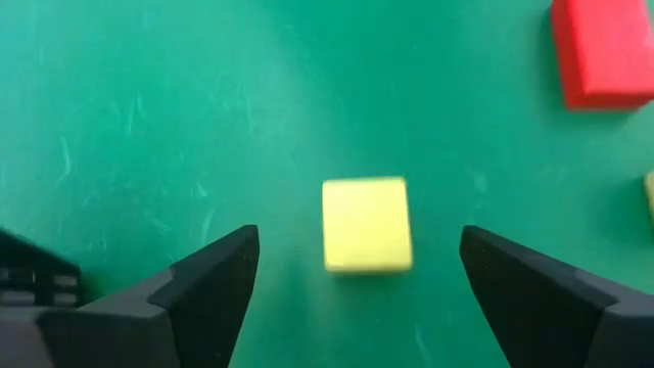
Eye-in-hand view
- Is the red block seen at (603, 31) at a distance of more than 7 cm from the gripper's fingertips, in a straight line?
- yes
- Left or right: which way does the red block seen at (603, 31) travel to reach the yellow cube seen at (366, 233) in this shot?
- left
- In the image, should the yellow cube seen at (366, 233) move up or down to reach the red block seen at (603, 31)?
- up
